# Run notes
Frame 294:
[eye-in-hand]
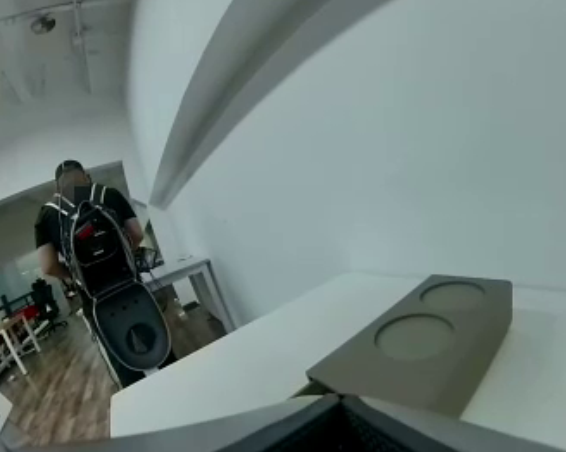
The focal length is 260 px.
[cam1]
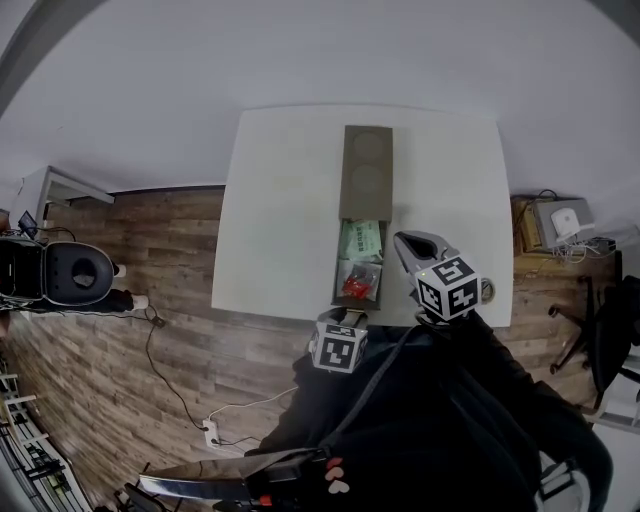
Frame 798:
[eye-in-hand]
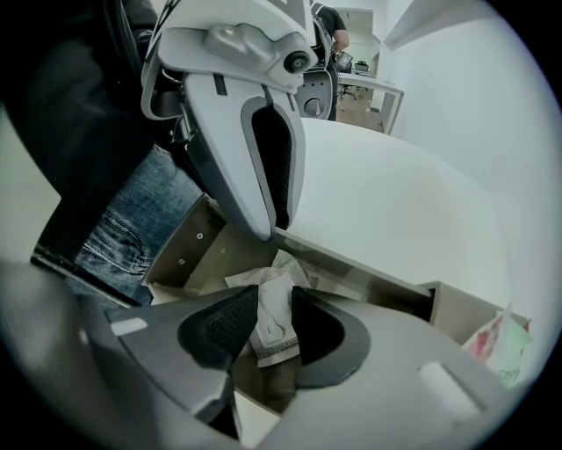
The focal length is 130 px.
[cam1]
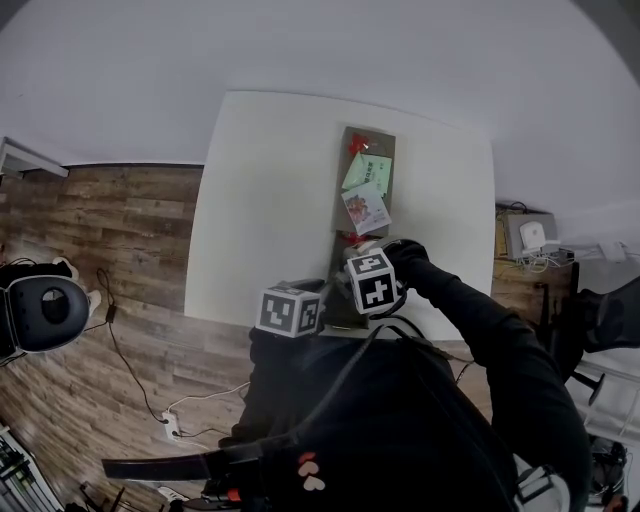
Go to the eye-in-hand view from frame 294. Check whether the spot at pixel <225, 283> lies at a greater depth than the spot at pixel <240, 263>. yes
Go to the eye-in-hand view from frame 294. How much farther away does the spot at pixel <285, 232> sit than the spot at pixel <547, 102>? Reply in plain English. With the spot at pixel <547, 102> set to zero depth, the spot at pixel <285, 232> sits at 0.70 m.
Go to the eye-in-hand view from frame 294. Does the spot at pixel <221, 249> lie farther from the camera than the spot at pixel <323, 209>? yes
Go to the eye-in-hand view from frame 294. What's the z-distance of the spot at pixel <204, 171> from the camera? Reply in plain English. The distance from the camera to the spot at pixel <204, 171> is 1.53 m.
